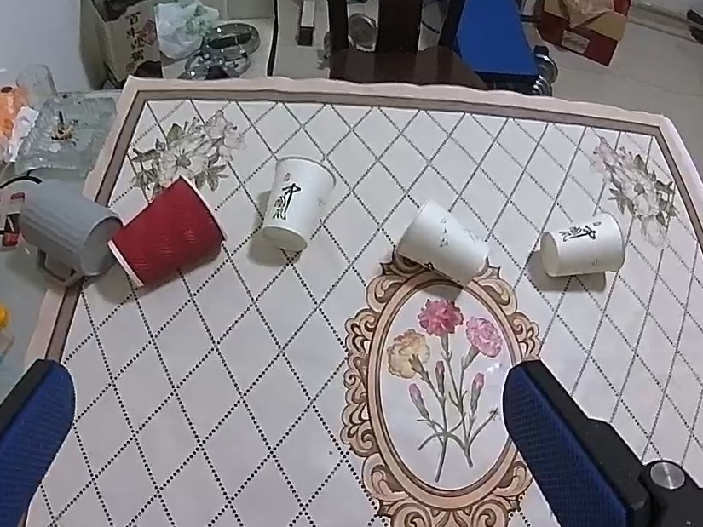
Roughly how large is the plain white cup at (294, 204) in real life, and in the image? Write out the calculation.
Actual span ~ 10.1 cm
Edge pixels: (277, 246), (312, 160)
Span in pixels = sqrt((312 - 277)**2 + (246 - 160)**2) = 93 px
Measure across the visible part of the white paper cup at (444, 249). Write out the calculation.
Actual span ~ 5.3 cm
Edge pixels: (432, 267), (461, 224)
Span in pixels = sqrt((461 - 432)**2 + (267 - 224)**2) = 52 px
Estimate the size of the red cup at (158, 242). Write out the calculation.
Actual span ~ 11.0 cm
Edge pixels: (122, 267), (209, 207)
Span in pixels = sqrt((209 - 122)**2 + (267 - 207)**2) = 106 px
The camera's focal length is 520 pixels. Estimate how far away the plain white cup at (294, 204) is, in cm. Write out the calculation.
Distance from the camera = focal length * actual span / span in pixels = 520 * 10.1 / 93 = 56.5 cm
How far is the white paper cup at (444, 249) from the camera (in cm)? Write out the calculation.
Distance from the camera = focal length * actual span / span in pixels = 520 * 5.3 / 52 = 53.0 cm
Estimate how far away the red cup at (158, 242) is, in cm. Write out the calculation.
Distance from the camera = focal length * actual span / span in pixels = 520 * 11.0 / 106 = 54.0 cm
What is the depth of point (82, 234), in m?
0.52
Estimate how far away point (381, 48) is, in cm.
131.9
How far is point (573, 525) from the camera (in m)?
0.08
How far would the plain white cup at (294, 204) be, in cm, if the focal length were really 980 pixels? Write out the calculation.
Distance from the camera = focal length * actual span / span in pixels = 980 * 10.1 / 93 = 106.4 cm
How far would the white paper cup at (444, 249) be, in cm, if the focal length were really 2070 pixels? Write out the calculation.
Distance from the camera = focal length * actual span / span in pixels = 2070 * 5.3 / 52 = 211.0 cm
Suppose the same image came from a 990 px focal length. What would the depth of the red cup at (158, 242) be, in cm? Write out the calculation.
Distance from the camera = focal length * actual span / span in pixels = 990 * 11.0 / 106 = 102.7 cm
